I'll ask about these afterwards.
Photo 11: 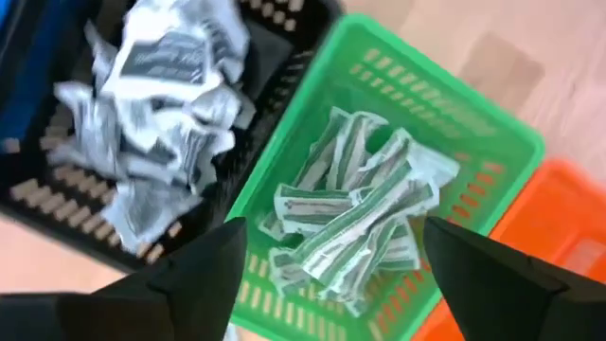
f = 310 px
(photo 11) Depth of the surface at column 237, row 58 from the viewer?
5.7 inches

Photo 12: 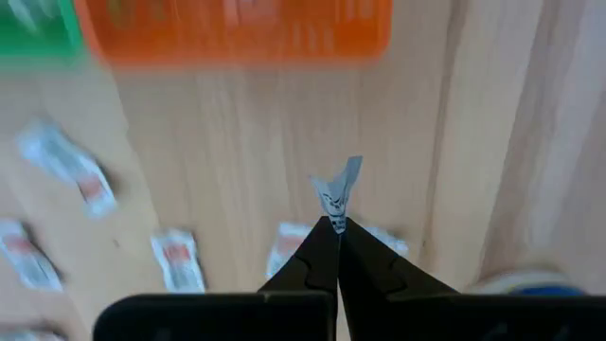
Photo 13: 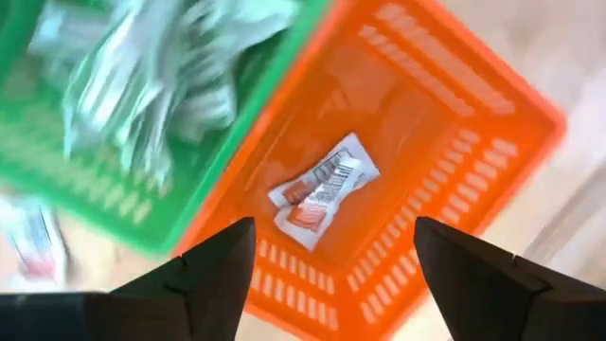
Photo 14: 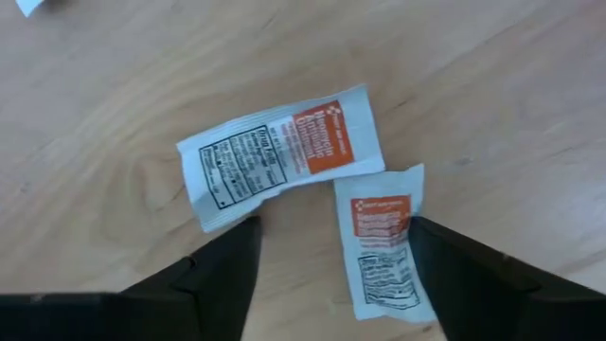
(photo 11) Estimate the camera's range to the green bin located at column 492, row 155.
6.2 inches

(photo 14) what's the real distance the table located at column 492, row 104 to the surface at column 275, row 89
2.6 inches

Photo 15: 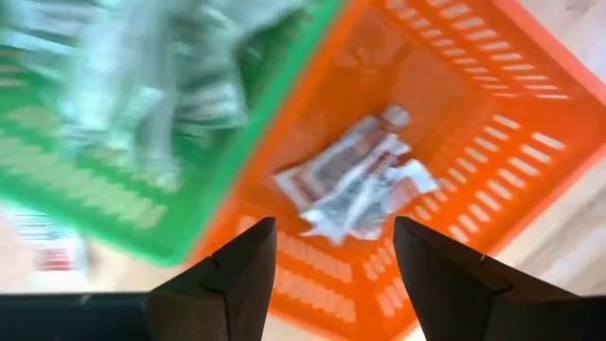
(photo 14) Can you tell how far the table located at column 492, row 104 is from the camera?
3.7 inches

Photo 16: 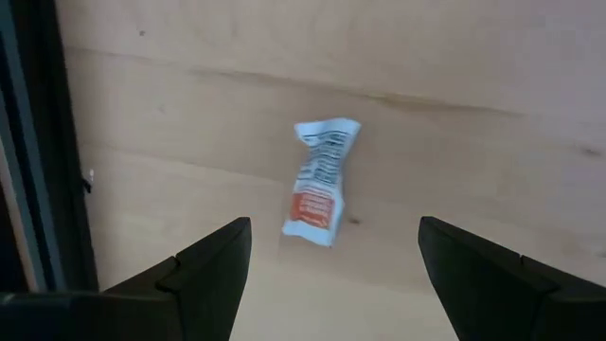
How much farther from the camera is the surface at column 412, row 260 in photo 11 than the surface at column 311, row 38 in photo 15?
3.1 inches

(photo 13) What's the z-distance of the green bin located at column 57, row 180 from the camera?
5.1 inches

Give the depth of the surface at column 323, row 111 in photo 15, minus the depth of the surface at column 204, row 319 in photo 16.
3.4 inches

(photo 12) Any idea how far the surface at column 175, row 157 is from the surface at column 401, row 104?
5.5 inches

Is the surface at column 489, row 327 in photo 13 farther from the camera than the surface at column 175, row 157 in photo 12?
no

